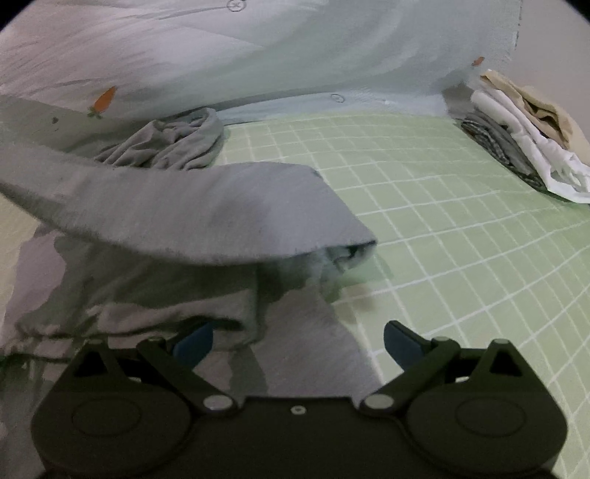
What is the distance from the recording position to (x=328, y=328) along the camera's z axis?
0.177 m

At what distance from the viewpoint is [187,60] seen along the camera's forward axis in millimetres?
324

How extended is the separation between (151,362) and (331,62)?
52.1 cm

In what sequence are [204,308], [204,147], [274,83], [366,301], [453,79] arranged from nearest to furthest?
[204,308]
[366,301]
[204,147]
[274,83]
[453,79]

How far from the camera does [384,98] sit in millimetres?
507

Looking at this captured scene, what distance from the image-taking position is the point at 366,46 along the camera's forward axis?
1.278 feet

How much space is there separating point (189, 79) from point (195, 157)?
0.168m

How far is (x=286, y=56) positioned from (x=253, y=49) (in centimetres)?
6.0

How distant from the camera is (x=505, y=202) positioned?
299 millimetres

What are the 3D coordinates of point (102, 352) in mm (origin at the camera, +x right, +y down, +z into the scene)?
(-63, 30, 67)

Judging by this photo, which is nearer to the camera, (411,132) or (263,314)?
(263,314)

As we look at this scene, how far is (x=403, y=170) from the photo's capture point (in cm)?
33.6

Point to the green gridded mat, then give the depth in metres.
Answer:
(460,240), 0.249 metres

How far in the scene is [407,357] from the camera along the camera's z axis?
0.334 feet

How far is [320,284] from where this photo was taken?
0.208 meters

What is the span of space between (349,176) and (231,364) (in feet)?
0.823

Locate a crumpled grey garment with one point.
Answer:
(177, 144)

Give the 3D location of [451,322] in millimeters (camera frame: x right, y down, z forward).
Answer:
(117, 50, 187)

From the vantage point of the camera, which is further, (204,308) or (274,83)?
(274,83)
